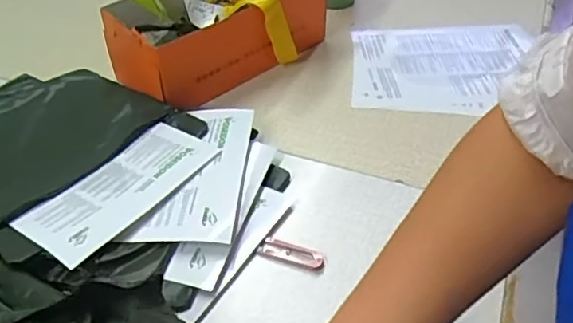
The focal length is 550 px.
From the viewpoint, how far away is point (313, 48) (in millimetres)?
902

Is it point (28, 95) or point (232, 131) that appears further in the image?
point (28, 95)

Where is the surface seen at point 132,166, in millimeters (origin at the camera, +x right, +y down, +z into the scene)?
(-177, 5, 633)

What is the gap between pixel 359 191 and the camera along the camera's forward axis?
2.143ft

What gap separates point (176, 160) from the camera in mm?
637

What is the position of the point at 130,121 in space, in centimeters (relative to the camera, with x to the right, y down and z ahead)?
(-19.7, -5.0, 69.3)

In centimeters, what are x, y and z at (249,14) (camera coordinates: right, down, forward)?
(-5.1, -20.1, 75.4)

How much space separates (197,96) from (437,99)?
13.46 inches

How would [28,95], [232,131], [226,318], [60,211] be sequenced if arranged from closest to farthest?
[226,318] → [60,211] → [232,131] → [28,95]

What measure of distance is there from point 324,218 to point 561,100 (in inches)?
13.01

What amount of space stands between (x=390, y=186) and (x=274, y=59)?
30.0 centimetres

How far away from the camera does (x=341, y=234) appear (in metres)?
0.599

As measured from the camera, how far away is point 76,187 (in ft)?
2.028

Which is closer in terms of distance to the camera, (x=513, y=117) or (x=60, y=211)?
(x=513, y=117)

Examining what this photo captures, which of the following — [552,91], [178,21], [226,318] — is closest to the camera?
[552,91]

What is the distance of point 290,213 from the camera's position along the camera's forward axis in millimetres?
625

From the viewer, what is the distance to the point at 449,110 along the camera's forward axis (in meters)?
0.779

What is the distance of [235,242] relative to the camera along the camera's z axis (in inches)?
22.86

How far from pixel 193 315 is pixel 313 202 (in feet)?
0.638

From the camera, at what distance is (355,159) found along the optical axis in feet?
2.292

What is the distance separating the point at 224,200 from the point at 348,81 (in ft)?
1.060

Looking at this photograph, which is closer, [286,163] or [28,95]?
[286,163]

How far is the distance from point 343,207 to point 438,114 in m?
0.230
